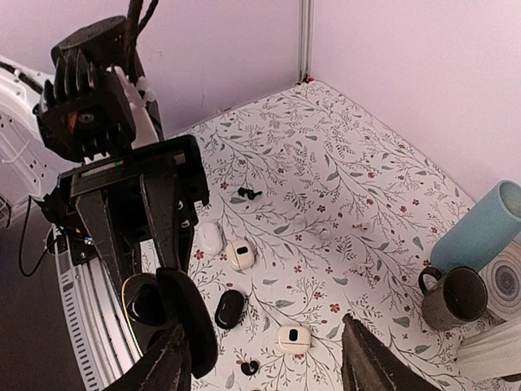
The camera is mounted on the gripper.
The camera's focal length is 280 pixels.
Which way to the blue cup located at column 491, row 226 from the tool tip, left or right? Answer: right
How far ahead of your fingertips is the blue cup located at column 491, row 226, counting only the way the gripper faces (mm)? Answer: 179
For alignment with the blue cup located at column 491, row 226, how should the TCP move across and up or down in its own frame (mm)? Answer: right: 314, down: 75
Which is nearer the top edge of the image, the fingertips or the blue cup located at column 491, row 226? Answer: the blue cup located at column 491, row 226
